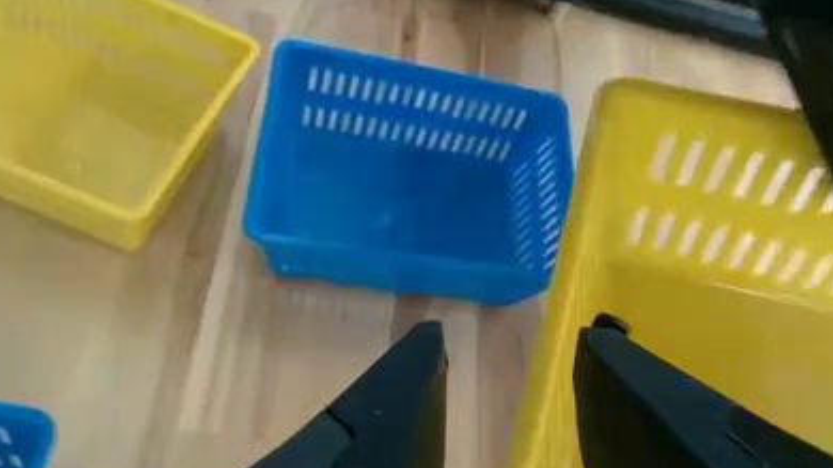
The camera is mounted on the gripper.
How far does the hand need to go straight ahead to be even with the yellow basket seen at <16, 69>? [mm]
259
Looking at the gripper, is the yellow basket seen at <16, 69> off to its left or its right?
left
